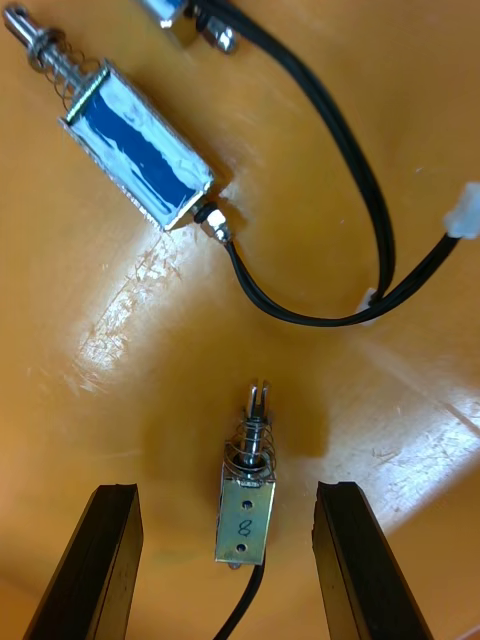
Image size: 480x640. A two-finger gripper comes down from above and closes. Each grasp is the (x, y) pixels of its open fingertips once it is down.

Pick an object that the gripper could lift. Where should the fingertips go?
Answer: [[181, 467], [310, 478]]

